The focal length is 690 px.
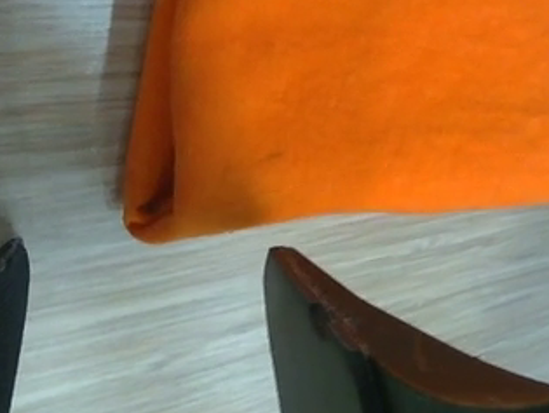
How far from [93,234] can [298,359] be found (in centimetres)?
6.2

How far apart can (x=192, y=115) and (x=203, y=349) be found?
0.087m

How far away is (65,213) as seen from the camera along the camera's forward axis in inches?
5.76

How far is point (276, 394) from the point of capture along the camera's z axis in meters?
0.236

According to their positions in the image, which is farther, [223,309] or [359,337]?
[223,309]

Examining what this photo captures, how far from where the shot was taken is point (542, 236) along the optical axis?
28.5 centimetres

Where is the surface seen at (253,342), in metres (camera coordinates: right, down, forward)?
(-0.007, 0.041, 0.213)

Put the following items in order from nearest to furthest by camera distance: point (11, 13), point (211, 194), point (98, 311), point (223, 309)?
point (11, 13) → point (211, 194) → point (98, 311) → point (223, 309)

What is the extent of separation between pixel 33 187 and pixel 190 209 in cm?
3.3

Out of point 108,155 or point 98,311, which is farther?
point 98,311

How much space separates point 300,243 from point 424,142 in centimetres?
4.5

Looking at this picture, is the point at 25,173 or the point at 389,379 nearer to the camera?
the point at 389,379

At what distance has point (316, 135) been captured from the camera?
0.156 metres

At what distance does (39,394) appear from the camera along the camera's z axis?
17.2 centimetres

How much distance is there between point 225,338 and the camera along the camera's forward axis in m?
0.204

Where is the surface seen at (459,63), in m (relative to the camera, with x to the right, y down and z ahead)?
(0.044, -0.035, 0.173)

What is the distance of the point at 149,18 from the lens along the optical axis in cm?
13.4

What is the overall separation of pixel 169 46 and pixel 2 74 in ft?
0.109

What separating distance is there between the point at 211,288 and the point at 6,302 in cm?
7.5

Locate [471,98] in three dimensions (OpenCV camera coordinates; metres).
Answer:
(0.049, -0.028, 0.182)

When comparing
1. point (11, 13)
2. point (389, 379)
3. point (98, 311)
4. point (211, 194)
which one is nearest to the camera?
point (389, 379)

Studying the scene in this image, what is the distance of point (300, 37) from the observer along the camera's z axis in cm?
14.2

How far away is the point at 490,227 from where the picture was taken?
0.258m
